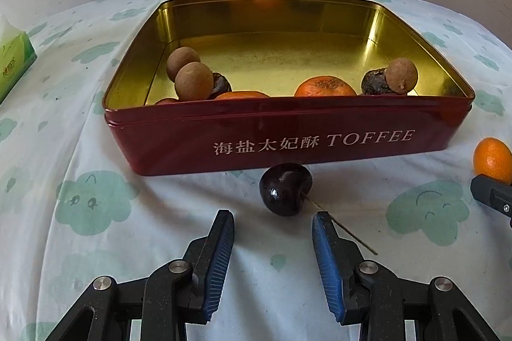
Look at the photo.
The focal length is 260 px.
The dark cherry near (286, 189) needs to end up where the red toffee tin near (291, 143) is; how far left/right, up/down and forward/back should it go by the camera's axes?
Right: 0.3 cm, up: 2.2 cm and forward: 1.7 cm

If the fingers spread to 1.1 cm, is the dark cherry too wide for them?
Yes

